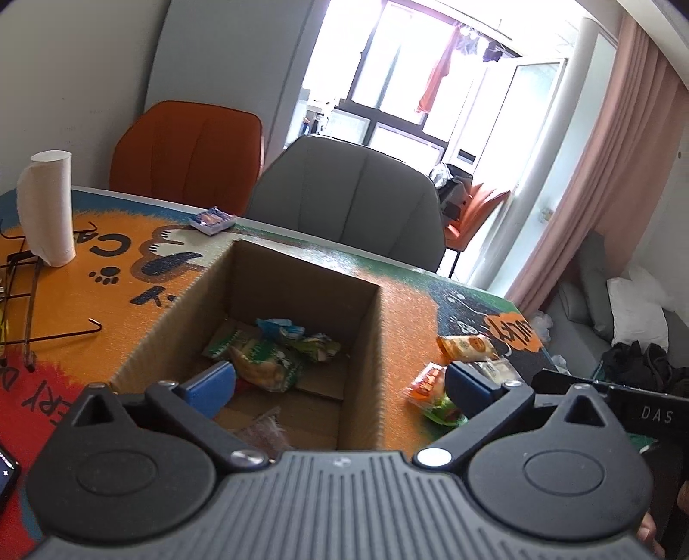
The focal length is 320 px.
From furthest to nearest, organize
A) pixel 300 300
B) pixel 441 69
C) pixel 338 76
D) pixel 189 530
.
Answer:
pixel 338 76
pixel 441 69
pixel 300 300
pixel 189 530

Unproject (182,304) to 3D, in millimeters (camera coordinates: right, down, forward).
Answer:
(-117, 11, 216)

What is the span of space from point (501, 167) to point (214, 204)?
1975mm

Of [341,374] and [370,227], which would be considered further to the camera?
[370,227]

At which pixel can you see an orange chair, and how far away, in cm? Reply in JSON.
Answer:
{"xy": [185, 151], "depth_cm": 78.9}

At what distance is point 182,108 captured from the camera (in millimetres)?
765

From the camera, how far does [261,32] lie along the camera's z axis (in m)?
0.709

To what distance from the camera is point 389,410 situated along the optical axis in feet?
1.048

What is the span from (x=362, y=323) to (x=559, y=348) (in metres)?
1.886

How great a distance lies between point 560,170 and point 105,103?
2.238 m

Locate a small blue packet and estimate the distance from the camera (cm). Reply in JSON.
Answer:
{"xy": [212, 220], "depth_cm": 49.6}

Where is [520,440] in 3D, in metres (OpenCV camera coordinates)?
(0.041, 0.035, 0.060)

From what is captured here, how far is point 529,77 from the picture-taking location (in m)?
1.696

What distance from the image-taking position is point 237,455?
0.060 meters

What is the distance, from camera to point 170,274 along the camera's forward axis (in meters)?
0.376

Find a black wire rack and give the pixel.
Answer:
(26,302)

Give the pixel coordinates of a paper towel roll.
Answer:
[45,207]

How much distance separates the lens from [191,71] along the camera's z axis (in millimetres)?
754

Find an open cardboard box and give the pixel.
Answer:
(370, 345)

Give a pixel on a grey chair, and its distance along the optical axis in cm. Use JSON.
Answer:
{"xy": [349, 203], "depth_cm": 77.2}

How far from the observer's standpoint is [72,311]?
0.264m

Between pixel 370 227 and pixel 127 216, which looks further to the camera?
pixel 370 227

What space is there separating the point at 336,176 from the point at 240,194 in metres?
0.275
